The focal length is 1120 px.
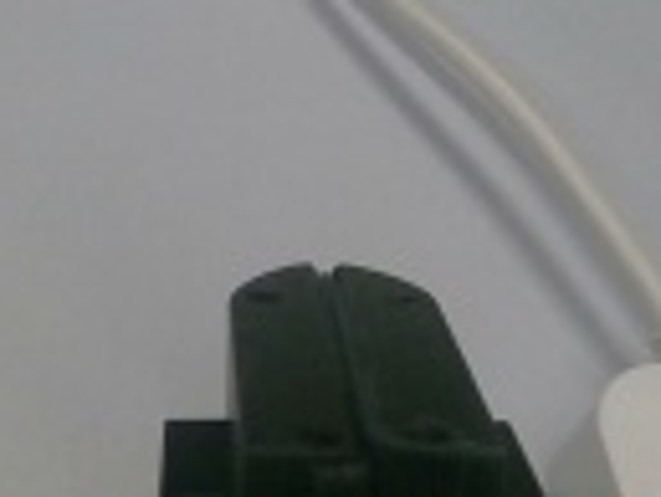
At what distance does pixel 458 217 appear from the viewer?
11.80 inches

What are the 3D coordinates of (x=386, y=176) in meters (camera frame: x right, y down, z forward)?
(0.014, -0.019, 0.305)

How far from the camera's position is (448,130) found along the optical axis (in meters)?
0.319

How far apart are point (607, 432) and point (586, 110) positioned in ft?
0.426

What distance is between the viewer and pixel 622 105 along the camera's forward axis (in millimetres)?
334

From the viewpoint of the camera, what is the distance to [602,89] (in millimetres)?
338

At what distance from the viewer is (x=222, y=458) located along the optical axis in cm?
8.7

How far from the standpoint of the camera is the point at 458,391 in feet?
0.282

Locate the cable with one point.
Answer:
(402,7)

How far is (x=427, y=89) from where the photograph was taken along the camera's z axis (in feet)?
1.080

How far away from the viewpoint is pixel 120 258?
27.7 cm

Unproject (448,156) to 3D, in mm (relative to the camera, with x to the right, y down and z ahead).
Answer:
(31, -25, 314)

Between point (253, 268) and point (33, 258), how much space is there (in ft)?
0.181

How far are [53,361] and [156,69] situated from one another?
103mm
